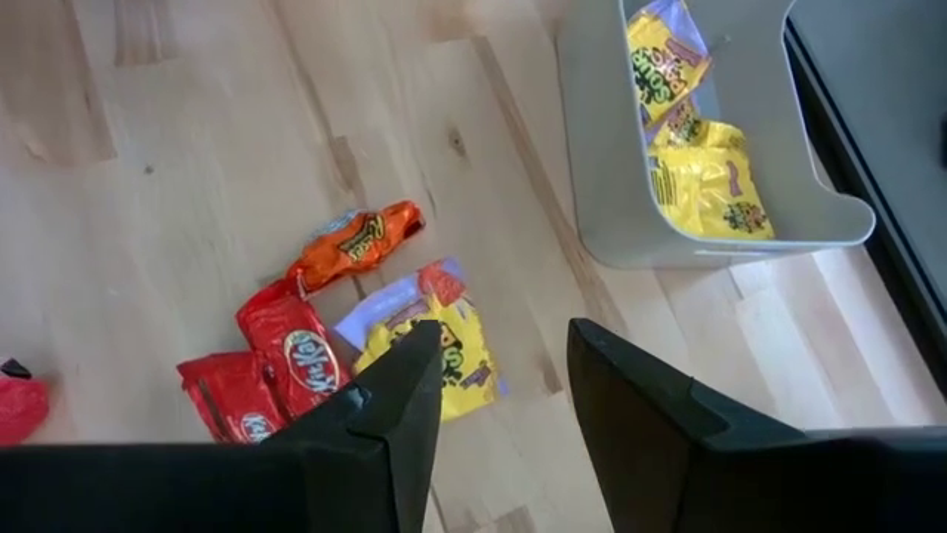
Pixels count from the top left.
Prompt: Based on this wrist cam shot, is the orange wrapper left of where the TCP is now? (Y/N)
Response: Y

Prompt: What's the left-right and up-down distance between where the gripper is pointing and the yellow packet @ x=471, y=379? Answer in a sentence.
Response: Move 0.010m to the left and 0.086m down.

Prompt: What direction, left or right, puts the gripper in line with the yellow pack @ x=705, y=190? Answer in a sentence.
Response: Pretty sure it's right.

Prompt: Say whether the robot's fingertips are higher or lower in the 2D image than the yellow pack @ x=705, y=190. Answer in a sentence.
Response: The robot's fingertips are lower in the 2D image.

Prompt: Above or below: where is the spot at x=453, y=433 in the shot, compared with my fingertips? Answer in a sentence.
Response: In the shot, the spot at x=453, y=433 is below the fingertips.

